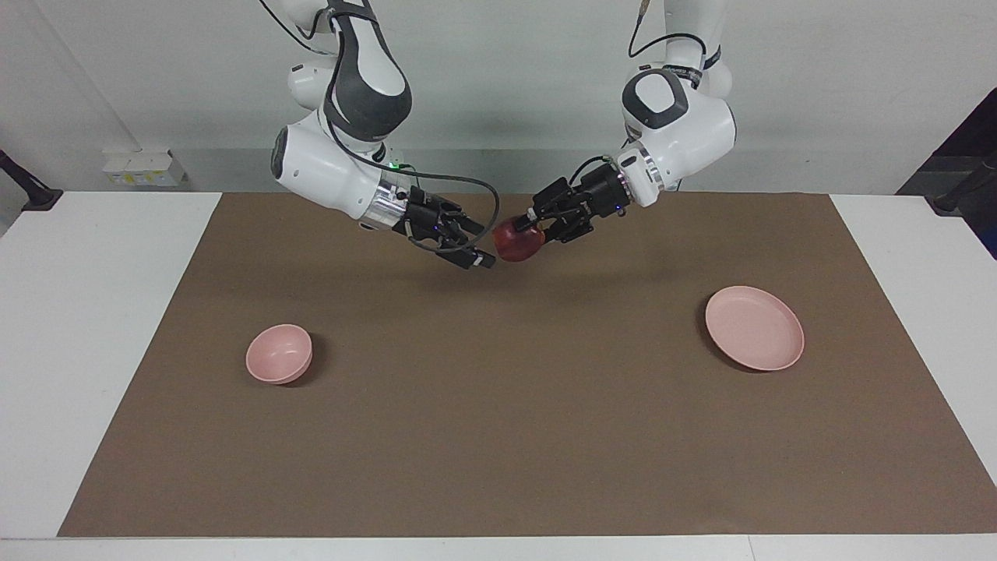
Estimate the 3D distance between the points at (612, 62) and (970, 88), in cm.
133.1
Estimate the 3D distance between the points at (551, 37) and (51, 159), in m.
2.006
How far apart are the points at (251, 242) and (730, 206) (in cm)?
118.5
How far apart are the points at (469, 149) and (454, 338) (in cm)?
114.4
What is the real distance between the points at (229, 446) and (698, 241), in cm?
107.6
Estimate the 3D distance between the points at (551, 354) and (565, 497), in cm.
27.1
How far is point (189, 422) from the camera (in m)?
0.879
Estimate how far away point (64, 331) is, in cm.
98.8
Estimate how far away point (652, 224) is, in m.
1.178
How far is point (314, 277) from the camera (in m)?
1.076
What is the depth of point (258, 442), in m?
0.859
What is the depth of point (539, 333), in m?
1.002
